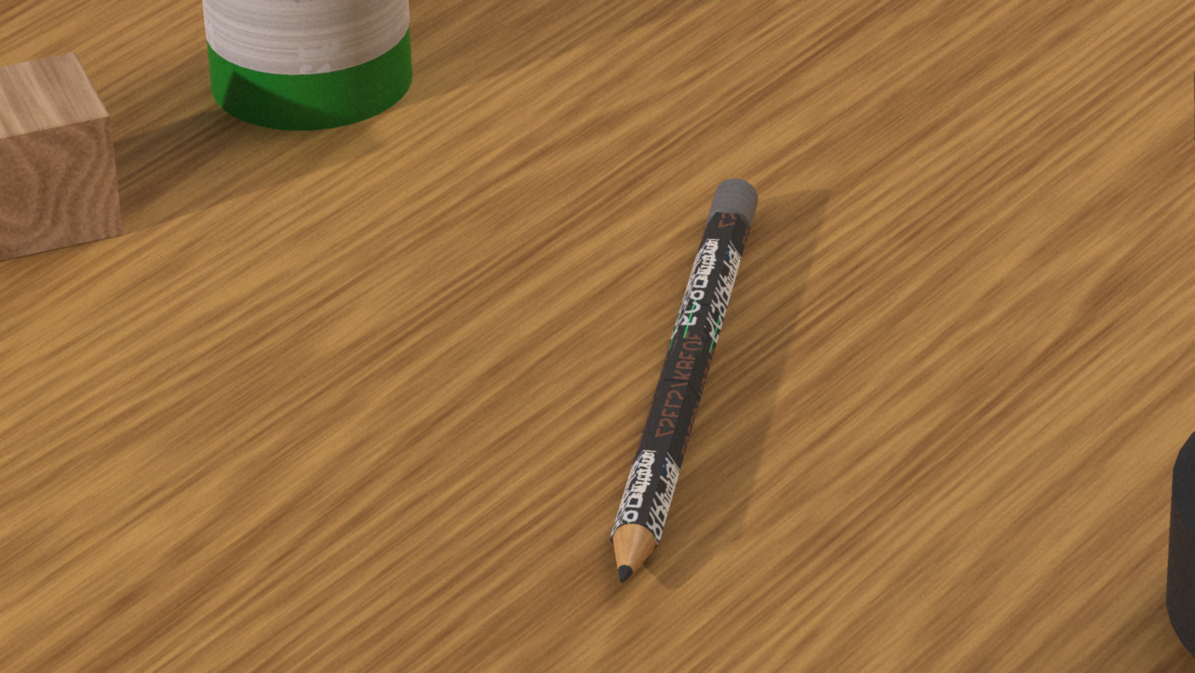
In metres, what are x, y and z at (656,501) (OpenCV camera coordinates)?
(0.012, 0.033, 0.805)

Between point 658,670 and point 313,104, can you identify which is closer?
point 658,670

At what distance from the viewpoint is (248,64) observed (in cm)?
94.4

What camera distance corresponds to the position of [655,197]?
920 mm

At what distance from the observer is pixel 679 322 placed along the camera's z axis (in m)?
0.863

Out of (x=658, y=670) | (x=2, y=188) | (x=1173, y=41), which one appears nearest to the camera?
(x=658, y=670)

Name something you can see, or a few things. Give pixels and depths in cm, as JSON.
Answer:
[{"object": "pencil", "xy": [683, 377], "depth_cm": 84.1}]

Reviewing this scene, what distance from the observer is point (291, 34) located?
936 mm

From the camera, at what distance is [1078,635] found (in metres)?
0.778

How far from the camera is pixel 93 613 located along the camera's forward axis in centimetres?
79.4

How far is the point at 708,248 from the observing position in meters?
0.883

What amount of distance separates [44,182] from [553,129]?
0.401 ft

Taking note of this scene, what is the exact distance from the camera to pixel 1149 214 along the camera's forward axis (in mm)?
907

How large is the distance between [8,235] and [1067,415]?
0.238 m

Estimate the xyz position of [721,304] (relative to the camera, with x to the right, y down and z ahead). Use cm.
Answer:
(2.6, -0.7, 86.9)

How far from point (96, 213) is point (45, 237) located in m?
0.012

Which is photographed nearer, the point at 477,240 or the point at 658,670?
the point at 658,670

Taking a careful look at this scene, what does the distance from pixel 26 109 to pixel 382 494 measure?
0.137m
